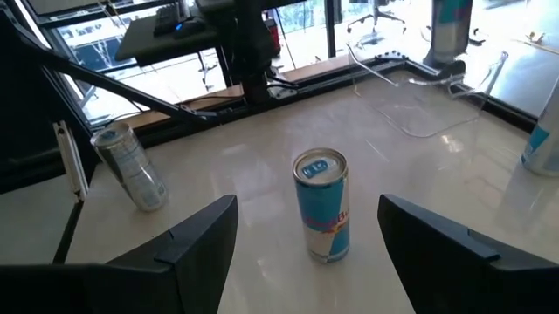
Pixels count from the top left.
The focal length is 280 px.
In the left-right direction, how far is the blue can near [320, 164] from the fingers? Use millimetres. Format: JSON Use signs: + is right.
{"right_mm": 24}

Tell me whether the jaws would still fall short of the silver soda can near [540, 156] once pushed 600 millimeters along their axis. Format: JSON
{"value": false}

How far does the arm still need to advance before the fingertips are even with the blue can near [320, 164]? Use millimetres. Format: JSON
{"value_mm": 155}

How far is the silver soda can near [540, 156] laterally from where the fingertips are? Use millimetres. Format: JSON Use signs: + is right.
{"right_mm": 323}

